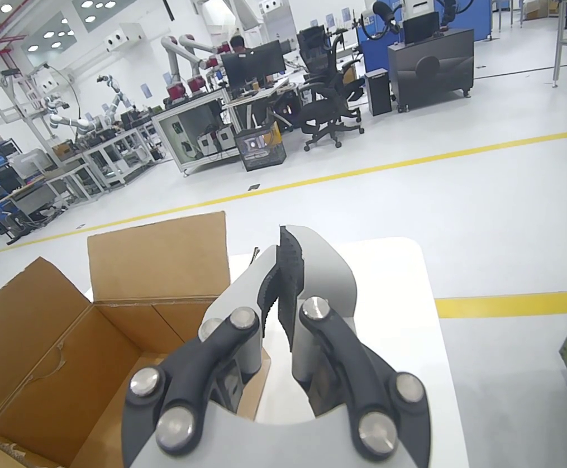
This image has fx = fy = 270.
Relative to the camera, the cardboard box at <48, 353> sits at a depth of 0.39 meters.
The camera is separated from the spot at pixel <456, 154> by 2.10 meters.
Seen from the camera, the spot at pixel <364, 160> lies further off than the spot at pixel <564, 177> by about 1.01 meters.
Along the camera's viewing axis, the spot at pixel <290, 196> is 2.37 meters out.
